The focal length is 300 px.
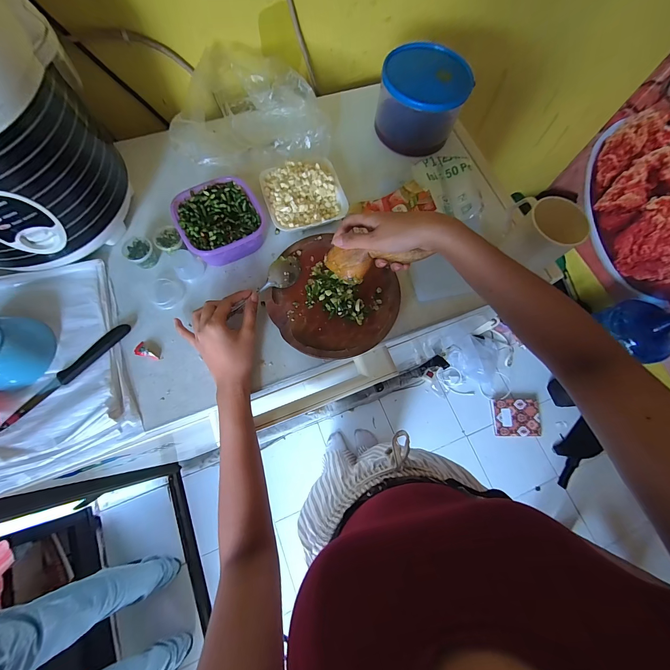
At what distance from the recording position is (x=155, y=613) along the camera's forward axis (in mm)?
1103

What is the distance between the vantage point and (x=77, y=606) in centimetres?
73.7

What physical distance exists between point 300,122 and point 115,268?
0.406m

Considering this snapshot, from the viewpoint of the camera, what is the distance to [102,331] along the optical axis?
43.1 centimetres

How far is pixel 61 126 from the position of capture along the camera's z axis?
1.153ft

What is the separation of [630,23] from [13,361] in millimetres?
1484

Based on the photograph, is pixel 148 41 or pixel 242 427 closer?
pixel 242 427

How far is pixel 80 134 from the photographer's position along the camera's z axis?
37.2 cm

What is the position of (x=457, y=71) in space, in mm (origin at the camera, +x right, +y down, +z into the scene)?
(199, -430, 493)

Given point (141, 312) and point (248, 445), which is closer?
point (248, 445)

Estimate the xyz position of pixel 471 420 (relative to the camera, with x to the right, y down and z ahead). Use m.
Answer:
(0.638, 0.399, 1.415)

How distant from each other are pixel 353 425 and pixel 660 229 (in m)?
1.442

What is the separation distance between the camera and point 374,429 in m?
1.378

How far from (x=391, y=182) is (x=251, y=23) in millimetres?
350

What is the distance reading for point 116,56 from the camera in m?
0.490

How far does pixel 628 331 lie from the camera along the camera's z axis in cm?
122.9

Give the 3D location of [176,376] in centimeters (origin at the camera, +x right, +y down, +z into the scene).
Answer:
(-22.3, 5.8, 42.5)

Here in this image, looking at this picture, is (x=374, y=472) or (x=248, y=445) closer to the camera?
(x=248, y=445)

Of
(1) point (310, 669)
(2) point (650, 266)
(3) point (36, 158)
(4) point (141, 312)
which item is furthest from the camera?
(2) point (650, 266)

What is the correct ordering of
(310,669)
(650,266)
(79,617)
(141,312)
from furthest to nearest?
(650,266) > (79,617) > (141,312) > (310,669)

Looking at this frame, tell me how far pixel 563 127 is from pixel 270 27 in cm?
107.3

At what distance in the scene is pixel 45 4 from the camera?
414 mm

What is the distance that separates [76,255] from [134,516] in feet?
3.964
